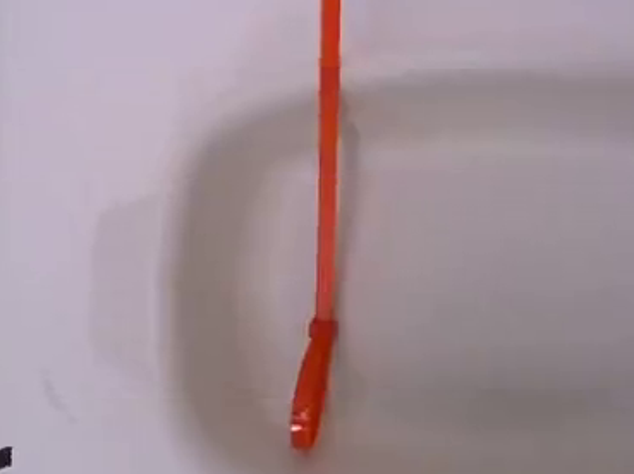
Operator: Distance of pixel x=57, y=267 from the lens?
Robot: 0.282 meters.
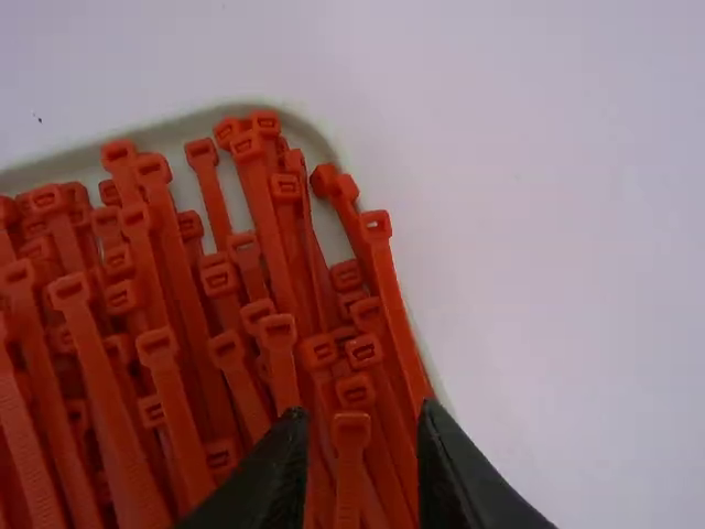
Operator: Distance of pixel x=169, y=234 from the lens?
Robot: 0.121 meters.
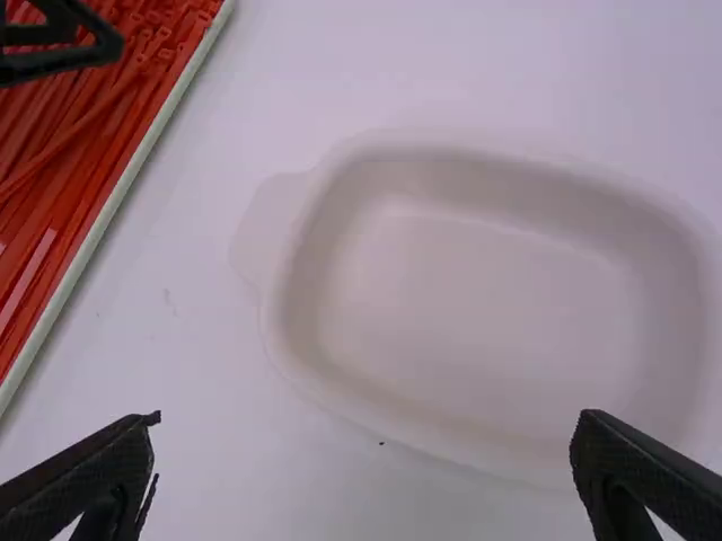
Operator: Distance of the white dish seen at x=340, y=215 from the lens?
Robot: 0.237 meters.
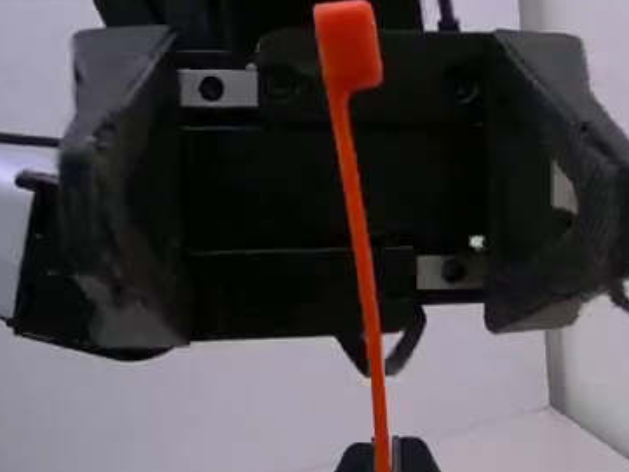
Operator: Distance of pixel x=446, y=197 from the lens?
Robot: 0.163 meters.
